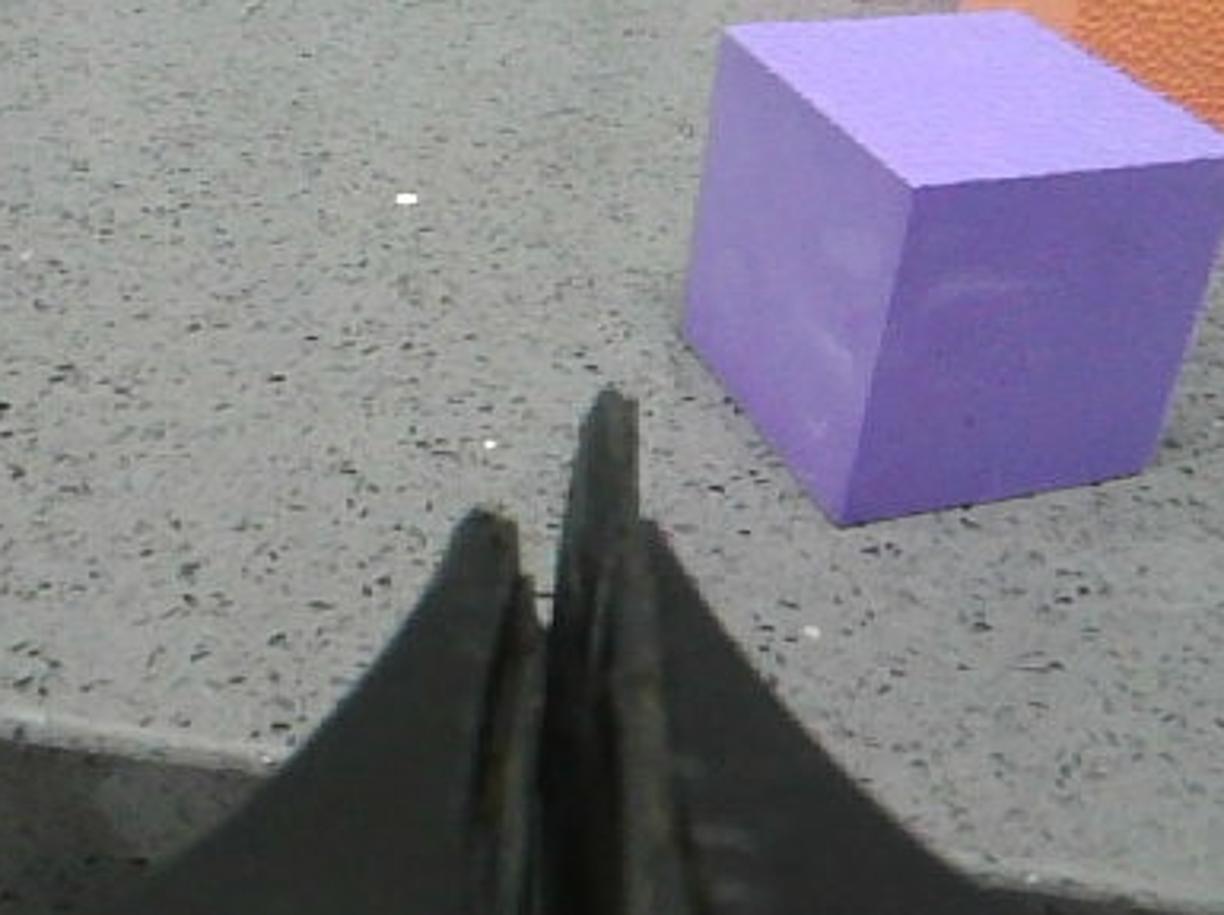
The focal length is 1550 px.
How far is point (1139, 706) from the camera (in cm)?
21.3
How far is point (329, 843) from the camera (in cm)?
7.1
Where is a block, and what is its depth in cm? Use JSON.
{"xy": [958, 233], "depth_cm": 22.0}
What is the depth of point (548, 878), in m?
0.10
